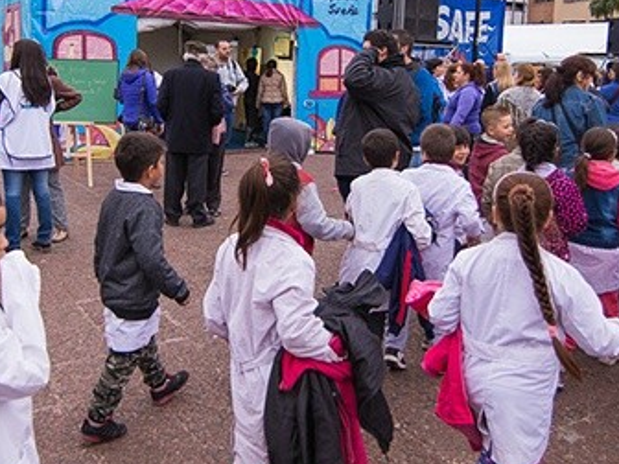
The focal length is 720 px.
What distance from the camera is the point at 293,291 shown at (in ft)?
7.16

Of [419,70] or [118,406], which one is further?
[419,70]

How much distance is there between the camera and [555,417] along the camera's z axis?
11.6 ft

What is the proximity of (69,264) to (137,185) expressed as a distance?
9.21 feet

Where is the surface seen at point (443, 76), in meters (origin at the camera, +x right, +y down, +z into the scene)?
(1.65, -1.94, 8.96)

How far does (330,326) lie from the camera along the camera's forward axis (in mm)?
2244

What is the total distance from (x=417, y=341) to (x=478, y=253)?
7.10 feet

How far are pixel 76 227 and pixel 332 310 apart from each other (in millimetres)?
5038

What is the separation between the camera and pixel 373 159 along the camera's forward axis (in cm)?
360

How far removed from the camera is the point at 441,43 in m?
14.1

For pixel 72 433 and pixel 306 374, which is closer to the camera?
pixel 306 374

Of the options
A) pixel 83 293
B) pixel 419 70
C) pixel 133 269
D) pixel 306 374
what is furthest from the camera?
pixel 419 70

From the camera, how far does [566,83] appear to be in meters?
5.15

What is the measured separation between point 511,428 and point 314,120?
1057cm

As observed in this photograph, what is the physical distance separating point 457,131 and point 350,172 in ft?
3.31

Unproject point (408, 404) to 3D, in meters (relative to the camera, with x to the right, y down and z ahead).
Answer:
(0.47, 0.83, 3.59)

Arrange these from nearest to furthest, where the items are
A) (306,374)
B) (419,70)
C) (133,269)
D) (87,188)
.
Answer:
(306,374)
(133,269)
(419,70)
(87,188)

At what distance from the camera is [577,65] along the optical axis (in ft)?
17.0

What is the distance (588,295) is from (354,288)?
727mm

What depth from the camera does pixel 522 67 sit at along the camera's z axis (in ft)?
21.4

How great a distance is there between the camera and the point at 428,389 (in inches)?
148

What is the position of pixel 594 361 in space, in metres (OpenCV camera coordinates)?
(1.62, 0.73, 4.25)

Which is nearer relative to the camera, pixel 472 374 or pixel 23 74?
pixel 472 374
